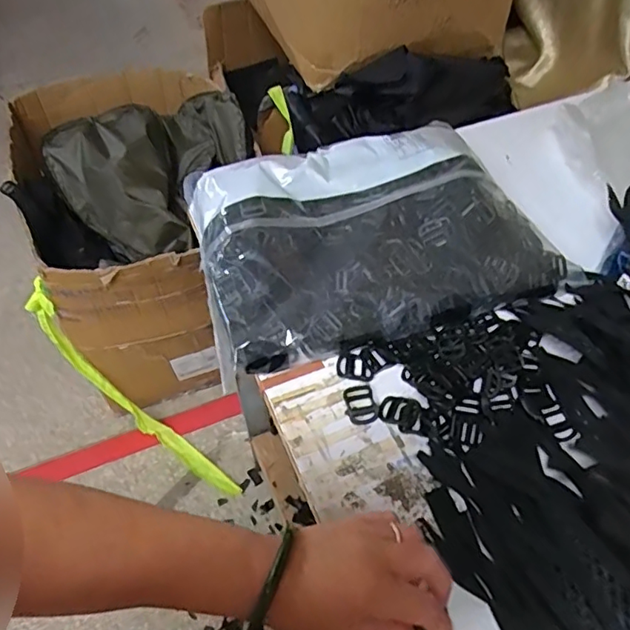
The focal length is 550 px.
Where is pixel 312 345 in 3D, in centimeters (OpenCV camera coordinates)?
(-0.2, 2.8, 51.9)

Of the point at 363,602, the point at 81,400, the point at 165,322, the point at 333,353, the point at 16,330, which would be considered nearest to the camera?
the point at 363,602

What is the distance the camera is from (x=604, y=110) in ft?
2.442

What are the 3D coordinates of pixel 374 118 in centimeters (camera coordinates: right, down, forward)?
(10.1, -33.4, 92.9)

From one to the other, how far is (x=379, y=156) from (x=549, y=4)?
72.9cm

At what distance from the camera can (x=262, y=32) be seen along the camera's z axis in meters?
1.355

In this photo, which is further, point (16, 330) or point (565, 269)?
point (16, 330)

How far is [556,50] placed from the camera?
1.048m

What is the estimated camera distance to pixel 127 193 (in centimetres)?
102.2

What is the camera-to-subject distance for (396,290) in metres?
0.529

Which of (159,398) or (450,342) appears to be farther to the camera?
(159,398)

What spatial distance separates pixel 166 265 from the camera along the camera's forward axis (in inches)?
35.69

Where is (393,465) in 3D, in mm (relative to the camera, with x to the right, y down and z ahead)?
(67, 128, 468)

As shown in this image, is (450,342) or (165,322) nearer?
(450,342)

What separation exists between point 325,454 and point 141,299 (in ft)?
1.960

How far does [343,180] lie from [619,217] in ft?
0.989

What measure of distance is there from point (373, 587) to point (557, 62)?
1054 millimetres

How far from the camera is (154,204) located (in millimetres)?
1023

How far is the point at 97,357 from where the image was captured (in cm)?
107.7

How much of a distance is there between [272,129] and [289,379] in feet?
2.401

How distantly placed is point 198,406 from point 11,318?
21.84 inches

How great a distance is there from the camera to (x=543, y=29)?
1.068 meters

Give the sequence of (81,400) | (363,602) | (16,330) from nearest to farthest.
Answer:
(363,602) → (81,400) → (16,330)
